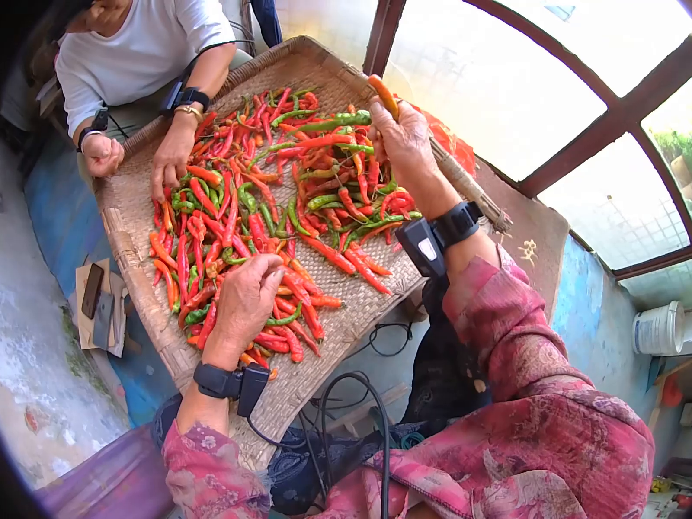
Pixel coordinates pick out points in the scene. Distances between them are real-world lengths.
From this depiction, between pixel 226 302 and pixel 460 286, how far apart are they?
0.27 m

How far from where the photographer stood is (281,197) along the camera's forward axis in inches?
18.79

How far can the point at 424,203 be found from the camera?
284mm

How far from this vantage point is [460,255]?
0.28m

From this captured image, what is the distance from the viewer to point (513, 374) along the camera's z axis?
0.21m

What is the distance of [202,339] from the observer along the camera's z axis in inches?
12.20

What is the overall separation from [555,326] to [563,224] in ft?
1.61

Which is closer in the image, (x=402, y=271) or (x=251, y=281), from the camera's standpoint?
(x=251, y=281)

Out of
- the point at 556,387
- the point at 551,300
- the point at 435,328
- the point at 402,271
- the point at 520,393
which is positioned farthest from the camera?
the point at 551,300

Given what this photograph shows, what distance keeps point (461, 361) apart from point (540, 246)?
916mm

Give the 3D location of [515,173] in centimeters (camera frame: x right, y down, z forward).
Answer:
(73.5, -38.8, 95.5)

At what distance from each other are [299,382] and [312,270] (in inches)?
7.25

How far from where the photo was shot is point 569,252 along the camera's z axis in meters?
0.96

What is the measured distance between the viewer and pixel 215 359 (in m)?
0.26

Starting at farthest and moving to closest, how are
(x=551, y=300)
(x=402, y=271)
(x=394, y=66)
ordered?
(x=551, y=300) → (x=394, y=66) → (x=402, y=271)

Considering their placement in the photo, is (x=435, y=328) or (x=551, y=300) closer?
(x=435, y=328)

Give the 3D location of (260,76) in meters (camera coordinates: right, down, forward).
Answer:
(-0.208, -0.425, 0.492)

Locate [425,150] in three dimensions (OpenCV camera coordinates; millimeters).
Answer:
(85, -120, 264)

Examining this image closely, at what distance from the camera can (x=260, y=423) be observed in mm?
315

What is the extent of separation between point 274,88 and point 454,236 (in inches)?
22.15

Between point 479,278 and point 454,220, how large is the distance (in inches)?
2.75

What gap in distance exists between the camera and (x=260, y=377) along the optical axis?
0.28 m

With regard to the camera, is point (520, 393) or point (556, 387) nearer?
point (556, 387)
